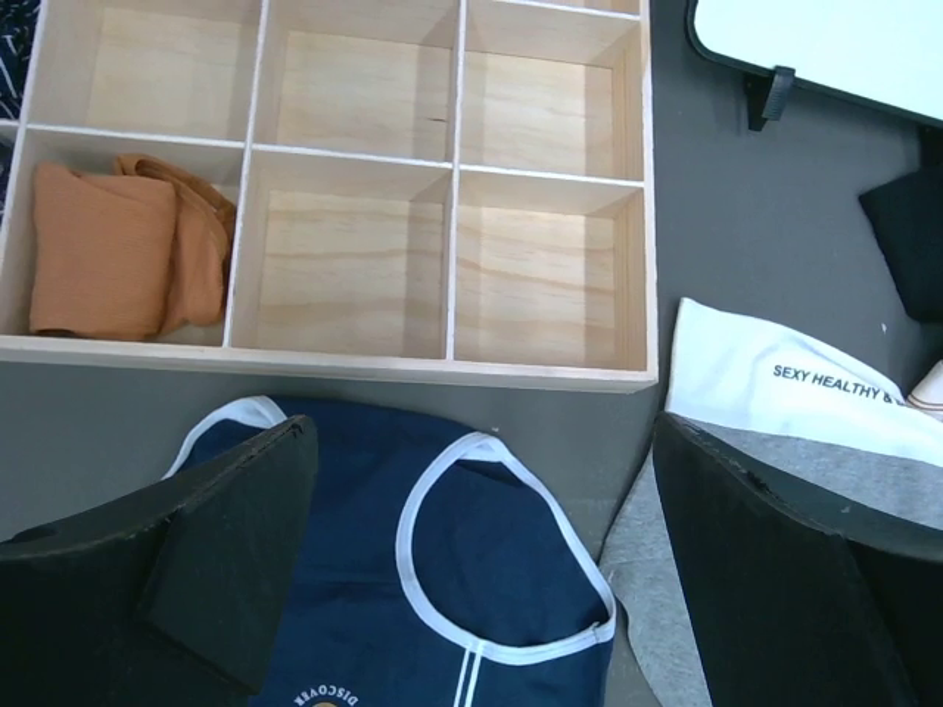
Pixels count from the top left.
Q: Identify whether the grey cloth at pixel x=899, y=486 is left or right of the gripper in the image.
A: The grey cloth at pixel x=899, y=486? right.
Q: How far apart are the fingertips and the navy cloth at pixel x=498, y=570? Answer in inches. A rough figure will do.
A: Around 8in, I'd say.
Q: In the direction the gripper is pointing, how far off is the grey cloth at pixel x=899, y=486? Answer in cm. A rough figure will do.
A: 9cm ahead.
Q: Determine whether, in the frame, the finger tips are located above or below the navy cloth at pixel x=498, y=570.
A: The finger tips appear above the navy cloth at pixel x=498, y=570 in the frame.
